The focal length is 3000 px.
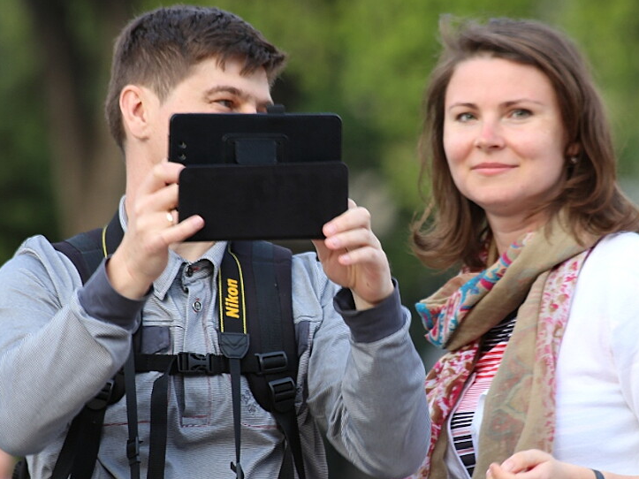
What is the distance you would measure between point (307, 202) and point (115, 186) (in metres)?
14.6

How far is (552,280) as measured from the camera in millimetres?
5384

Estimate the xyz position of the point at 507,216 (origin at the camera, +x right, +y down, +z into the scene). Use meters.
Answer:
(0.36, -0.04, 5.75)

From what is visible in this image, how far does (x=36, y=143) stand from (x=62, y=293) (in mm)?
24618

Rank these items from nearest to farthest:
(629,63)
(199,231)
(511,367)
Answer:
(199,231), (511,367), (629,63)

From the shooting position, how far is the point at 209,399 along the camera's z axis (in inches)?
187

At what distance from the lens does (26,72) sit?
28976 millimetres

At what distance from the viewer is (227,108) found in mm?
4925

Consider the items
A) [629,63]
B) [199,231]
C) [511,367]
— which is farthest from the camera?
[629,63]

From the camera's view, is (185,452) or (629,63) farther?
(629,63)

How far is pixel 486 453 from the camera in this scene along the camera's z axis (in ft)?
17.2

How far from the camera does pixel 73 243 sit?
198 inches

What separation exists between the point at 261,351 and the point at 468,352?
93 cm

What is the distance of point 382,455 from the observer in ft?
15.6

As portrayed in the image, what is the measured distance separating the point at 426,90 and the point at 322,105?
63.7 ft

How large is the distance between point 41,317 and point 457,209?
158 cm

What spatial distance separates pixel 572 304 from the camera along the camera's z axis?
529cm

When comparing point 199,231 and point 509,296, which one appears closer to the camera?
point 199,231

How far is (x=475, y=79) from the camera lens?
570 centimetres

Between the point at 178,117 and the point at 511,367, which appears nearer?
the point at 178,117

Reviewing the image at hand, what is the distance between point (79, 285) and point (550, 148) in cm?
112

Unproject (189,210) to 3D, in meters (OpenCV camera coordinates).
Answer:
(-0.19, -0.04, 4.35)

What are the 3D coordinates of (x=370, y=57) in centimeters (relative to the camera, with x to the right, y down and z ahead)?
(32, -113, 1856)
